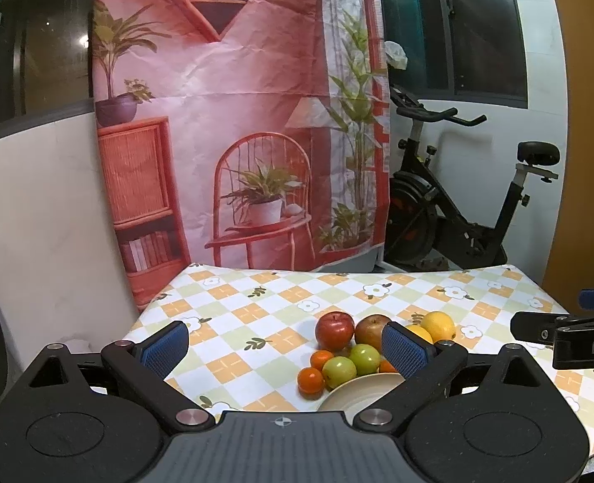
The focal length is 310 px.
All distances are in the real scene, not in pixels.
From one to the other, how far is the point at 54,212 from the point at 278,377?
103.9cm

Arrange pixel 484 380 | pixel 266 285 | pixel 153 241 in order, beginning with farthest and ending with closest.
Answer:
1. pixel 153 241
2. pixel 266 285
3. pixel 484 380

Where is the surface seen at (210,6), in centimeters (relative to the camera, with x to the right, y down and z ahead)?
(-26.9, -76.6, 77.4)

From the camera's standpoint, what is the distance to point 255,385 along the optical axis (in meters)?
0.418

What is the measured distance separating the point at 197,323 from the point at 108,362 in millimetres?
514

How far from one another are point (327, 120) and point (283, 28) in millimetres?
419

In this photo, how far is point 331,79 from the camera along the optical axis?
1147mm

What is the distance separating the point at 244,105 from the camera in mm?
964

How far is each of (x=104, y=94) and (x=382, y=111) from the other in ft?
3.901

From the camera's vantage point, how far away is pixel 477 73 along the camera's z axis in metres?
1.351

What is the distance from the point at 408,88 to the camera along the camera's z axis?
1.768m

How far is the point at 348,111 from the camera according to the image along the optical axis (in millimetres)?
1247

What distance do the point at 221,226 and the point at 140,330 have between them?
1.855ft

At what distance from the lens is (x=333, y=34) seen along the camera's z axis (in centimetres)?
108.3

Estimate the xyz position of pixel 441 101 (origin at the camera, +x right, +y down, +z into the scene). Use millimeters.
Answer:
(827, -795, 1509)

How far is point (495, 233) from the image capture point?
1195 millimetres

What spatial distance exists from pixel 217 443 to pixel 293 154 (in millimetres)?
1152

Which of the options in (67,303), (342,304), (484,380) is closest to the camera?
(484,380)

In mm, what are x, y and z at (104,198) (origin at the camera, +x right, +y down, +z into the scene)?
(-720, -166, 1007)

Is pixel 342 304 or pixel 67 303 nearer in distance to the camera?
pixel 342 304

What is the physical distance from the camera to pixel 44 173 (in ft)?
2.757

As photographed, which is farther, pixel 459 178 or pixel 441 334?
pixel 459 178

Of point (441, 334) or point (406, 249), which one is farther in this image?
point (406, 249)
